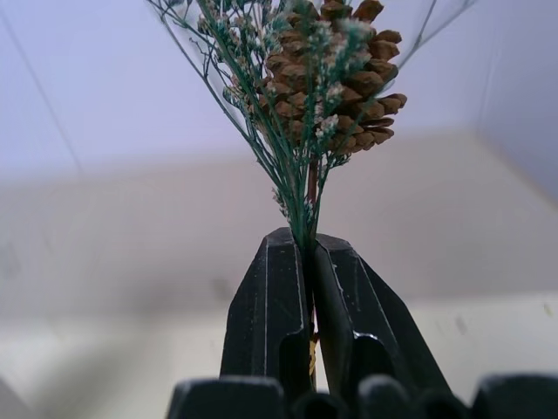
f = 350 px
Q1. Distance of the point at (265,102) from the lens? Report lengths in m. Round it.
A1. 0.09 m, roughly.

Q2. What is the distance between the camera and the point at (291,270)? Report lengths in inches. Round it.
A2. Close to 3 in.

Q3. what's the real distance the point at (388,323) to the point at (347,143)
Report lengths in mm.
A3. ~45 mm

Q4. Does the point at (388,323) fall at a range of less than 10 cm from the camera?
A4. Yes.

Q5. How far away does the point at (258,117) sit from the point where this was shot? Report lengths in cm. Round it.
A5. Somewhere near 9 cm.

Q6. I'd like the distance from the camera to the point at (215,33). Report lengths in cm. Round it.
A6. It's roughly 9 cm from the lens.

